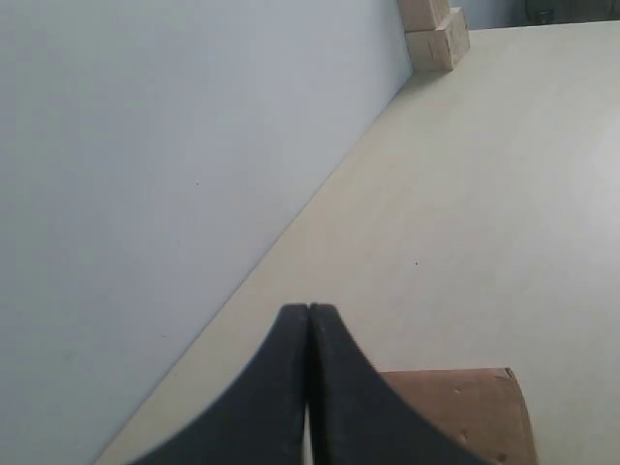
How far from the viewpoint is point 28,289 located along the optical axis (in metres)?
0.466

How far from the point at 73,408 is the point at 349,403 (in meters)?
0.554

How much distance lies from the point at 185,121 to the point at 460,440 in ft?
1.414

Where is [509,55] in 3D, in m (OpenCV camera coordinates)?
(0.357, -0.276, 0.854)

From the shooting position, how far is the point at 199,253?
62.0 centimetres

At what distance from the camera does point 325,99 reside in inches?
29.90

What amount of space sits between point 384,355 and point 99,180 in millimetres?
355

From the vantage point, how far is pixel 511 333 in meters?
0.484

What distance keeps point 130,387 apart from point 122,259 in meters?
0.165

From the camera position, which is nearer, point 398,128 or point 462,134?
point 462,134

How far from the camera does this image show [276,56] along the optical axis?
660mm

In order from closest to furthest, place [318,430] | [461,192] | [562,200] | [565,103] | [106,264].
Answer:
[318,430]
[106,264]
[562,200]
[461,192]
[565,103]

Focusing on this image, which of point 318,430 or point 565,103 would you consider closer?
point 318,430

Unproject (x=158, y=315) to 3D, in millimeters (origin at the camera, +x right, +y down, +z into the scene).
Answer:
(-184, 128, 590)

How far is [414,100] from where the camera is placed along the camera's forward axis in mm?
875

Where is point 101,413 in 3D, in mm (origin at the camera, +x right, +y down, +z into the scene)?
(-238, 233, 555)

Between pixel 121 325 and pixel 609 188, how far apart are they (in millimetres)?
590

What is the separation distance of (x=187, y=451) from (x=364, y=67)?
2.701ft

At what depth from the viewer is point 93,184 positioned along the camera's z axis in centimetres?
49.5

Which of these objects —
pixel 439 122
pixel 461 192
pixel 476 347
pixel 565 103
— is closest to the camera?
pixel 476 347

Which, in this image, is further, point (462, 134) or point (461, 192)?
point (462, 134)

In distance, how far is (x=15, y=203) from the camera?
0.442 meters

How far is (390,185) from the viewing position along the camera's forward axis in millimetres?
729
